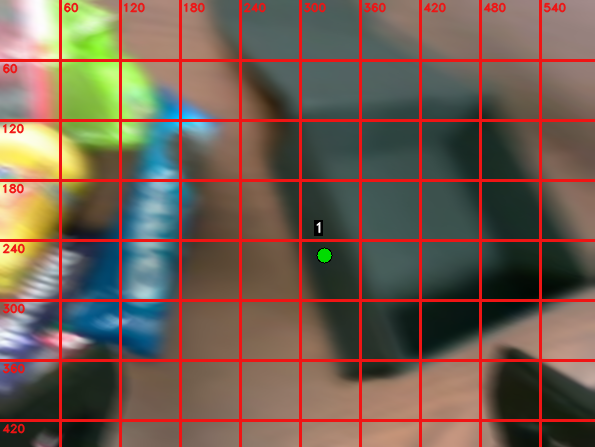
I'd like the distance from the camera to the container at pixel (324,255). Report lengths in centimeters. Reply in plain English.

That's 28.2 cm.

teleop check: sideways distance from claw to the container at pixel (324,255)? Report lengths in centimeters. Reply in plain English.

Just about 1.6 cm to the right.

